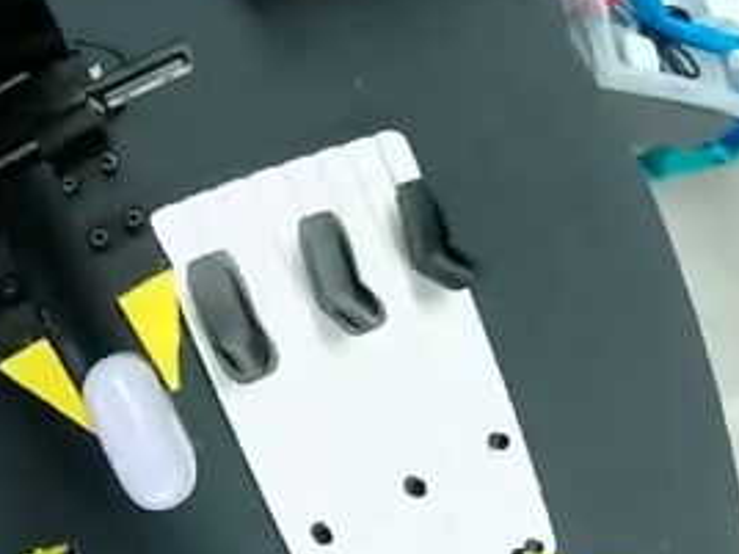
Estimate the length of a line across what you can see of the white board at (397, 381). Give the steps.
True span ≈ 16.1 cm
Edges: (241, 447), (490, 343)
Span in pixels = √((490 - 241)² + (447 - 343)²) = 270 px
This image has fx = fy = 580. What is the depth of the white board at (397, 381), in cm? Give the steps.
Depth = focal length × true span / span in pixels = 580 × 16.1 / 270 = 34.6 cm
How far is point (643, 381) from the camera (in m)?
0.378
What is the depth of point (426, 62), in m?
0.351
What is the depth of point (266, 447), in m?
0.318
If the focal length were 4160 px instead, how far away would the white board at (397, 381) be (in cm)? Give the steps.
Depth = focal length × true span / span in pixels = 4160 × 16.1 / 270 = 248.1 cm
